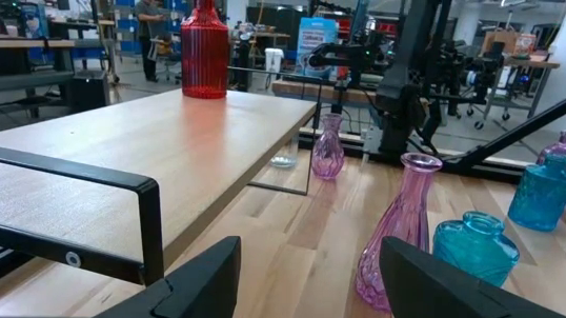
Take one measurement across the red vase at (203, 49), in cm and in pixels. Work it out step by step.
True span ≈ 5.6 cm
Endpoints: (182, 49), (227, 49)
Span in the image = 227 - 182 = 45 px
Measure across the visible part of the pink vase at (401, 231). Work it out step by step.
True span ≈ 4.6 cm
Endpoints: (379, 222), (429, 243)
Span in the image = √((429 - 379)² + (243 - 222)²) = 54 px
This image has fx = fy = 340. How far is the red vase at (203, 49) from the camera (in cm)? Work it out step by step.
Distance = focal length × true span / span in the image = 340 × 5.6 / 45 = 42.3 cm
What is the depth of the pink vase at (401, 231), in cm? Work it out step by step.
Distance = focal length × true span / span in the image = 340 × 4.6 / 54 = 29.0 cm
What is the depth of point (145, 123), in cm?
31.6
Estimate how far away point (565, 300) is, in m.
0.359
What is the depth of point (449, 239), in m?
0.300
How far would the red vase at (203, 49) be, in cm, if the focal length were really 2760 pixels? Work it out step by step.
Distance = focal length × true span / span in the image = 2760 × 5.6 / 45 = 343.5 cm
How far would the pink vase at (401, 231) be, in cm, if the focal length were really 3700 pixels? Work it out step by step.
Distance = focal length × true span / span in the image = 3700 × 4.6 / 54 = 315.2 cm
